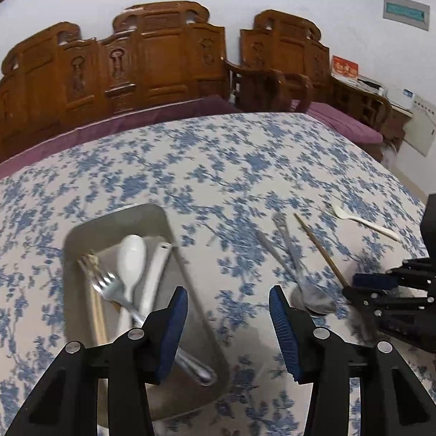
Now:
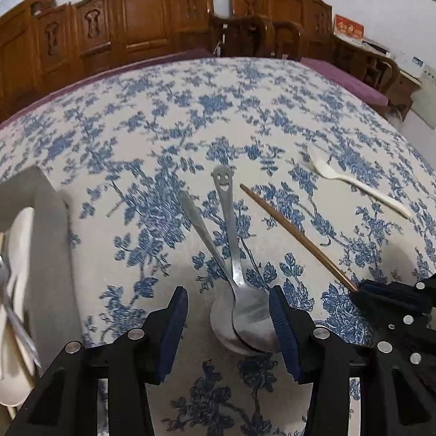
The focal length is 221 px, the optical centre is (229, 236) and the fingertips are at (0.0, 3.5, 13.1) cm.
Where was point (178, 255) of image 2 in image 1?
[264, 269]
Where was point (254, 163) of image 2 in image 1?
[296, 211]
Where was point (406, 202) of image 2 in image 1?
[396, 229]
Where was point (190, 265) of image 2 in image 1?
[272, 275]
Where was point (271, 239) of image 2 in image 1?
[315, 258]
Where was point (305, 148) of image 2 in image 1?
[325, 198]
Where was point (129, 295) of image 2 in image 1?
[237, 295]
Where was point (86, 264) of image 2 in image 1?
[198, 277]
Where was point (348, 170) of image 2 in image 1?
[355, 211]
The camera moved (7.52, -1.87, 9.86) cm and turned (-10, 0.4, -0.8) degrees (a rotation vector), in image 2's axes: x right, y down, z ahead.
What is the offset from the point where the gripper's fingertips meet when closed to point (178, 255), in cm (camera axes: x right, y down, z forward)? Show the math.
Same point in image 1: (264, 269)
Lens distortion: small
Without the rotation = (264, 269) rotated by (10, -0.4, 0.8) degrees = (262, 231)
Disparity in x = 262 - 178 = 84 px
Pixels from centre = 262 - 229 = 33 px
Depth = (focal length * move right - pixels from centre * move ahead) / disparity = (221 * 7.52 - 33 * 9.86) / 84 = (1661.92 - 325.38) / 84 = 1336.54 / 84 = 15.9 cm
Right of the camera = (x - centre x) * depth / focal length = (178 - 229) * 15.9 / 221 = -3.7 cm
Down from the camera = (y - centre y) * depth / focal length = (255 - 236) * 15.9 / 221 = 1.4 cm
Offset = (right, down, depth) - fingertips = (-3.7, 1.4, 15.9) - (0.0, 3.5, 13.1) = (-3.7, -2.1, 2.8) cm
Is that point where the fingertips would close? no
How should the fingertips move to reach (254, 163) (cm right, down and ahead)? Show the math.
Same point in image 1: (296, 211)
Lens distortion: too large to triangulate
Estimated depth ~ 21.0 cm
Right of the camera ~ 2.5 cm
Down from the camera ~ -7.3 cm
Offset = (right, down, depth) - fingertips = (2.5, -7.3, 21.0) - (0.0, 3.5, 13.1) = (2.5, -10.8, 7.9) cm
Is that point where the fingertips would close? no
